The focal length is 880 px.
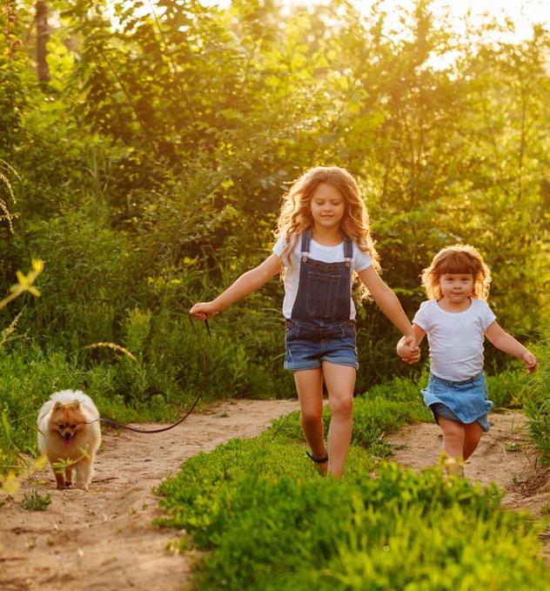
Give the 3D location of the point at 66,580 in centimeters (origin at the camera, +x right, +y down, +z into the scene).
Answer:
(-89, 121, 374)

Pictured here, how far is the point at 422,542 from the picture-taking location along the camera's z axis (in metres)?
3.28

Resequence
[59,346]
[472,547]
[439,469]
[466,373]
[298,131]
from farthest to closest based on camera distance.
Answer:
[298,131] → [59,346] → [466,373] → [439,469] → [472,547]

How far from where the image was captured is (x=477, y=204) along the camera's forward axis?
41.3 ft

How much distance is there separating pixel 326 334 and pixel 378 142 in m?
7.55

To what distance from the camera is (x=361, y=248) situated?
18.9 feet

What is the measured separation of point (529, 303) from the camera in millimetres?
11898

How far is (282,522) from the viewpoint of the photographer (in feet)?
12.1

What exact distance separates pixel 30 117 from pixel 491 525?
8.70 meters

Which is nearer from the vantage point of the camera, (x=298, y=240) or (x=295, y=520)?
(x=295, y=520)

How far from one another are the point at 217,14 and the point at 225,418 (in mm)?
6348

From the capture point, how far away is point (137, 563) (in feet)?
12.2

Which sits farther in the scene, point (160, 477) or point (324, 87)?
point (324, 87)

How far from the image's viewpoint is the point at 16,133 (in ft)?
34.8

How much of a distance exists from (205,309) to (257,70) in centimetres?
784

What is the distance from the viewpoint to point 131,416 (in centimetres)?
857

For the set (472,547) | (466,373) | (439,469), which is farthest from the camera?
(466,373)

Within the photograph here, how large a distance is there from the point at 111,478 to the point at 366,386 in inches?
212

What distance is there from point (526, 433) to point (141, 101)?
7011mm

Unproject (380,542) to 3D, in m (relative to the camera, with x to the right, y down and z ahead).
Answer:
(0.40, 0.93, 3.29)

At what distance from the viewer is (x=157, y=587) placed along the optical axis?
3.45 meters

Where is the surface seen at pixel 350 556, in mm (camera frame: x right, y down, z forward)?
(267, 925, 3109)

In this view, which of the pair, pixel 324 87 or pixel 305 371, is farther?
pixel 324 87
